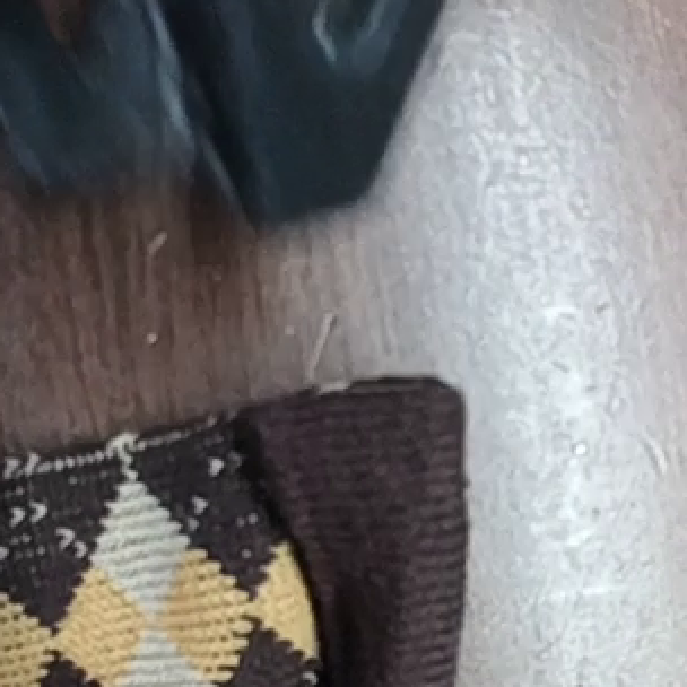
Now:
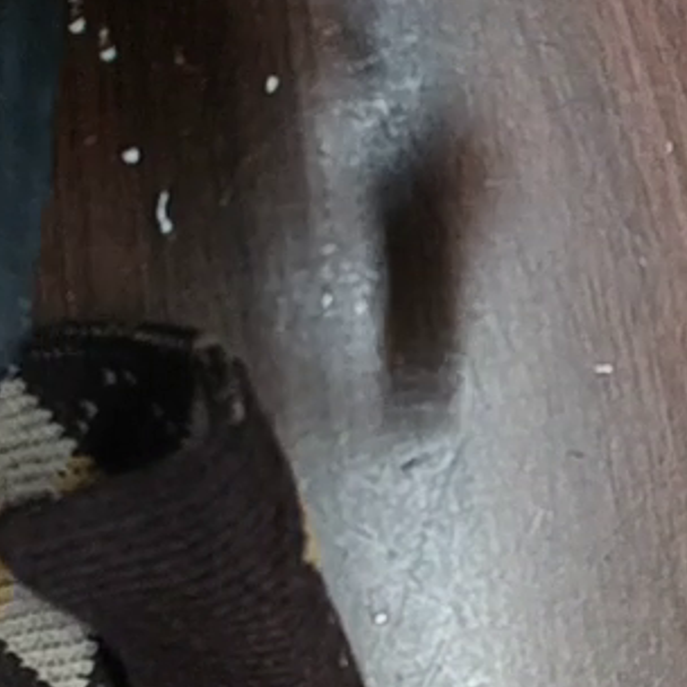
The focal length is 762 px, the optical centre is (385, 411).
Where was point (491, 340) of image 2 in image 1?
[666, 202]
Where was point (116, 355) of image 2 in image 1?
moved
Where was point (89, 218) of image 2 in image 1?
moved
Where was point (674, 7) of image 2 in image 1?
out of view
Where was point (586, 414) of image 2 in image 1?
out of view
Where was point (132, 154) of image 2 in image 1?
moved
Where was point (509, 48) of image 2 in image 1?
out of view
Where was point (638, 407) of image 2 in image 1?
out of view
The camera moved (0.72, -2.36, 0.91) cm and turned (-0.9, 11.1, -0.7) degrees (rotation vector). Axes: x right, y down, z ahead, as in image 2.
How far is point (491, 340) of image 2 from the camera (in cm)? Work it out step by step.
Same point in image 1: (666, 202)
Lens distortion: too large to triangulate
Estimated depth: about 10.6 cm
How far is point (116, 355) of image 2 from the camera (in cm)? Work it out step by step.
Same point in image 1: it moved, so can't triangulate
Estimated depth: about 8.5 cm
